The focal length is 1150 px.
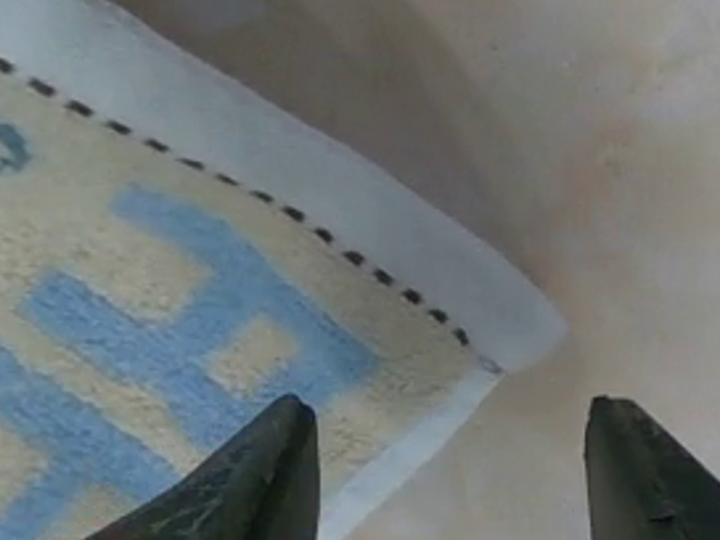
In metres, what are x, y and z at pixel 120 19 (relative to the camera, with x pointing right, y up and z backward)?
(-0.029, 0.030, -0.143)

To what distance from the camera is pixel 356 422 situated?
16.4 cm

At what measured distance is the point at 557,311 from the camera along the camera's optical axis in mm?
159

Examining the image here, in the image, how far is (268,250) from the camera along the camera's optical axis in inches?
6.16

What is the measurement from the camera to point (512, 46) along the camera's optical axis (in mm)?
151

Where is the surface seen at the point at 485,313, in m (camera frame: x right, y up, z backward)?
(0.018, -0.006, -0.155)

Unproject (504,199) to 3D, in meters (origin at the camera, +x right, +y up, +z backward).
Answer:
(0.020, 0.010, -0.158)

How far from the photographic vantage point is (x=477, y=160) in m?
0.157

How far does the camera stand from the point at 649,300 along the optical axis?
15.8 cm

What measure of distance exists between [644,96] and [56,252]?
8.4 cm

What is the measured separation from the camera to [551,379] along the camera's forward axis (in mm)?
164

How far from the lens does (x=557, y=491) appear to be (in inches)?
6.68

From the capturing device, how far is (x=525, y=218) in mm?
158

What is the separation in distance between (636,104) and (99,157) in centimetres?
7.2
